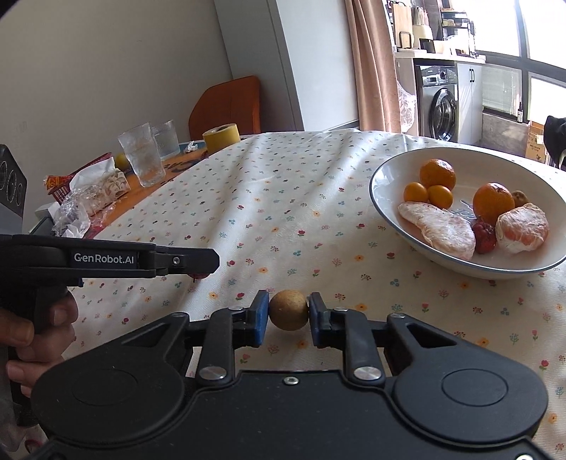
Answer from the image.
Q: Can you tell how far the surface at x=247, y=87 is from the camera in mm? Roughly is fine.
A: 1043
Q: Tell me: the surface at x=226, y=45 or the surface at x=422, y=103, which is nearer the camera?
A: surface at x=226, y=45
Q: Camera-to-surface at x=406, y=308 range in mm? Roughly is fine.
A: 163
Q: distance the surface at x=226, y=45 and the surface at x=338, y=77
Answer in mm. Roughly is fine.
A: 636
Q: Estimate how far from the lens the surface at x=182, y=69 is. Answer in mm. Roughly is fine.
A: 1078
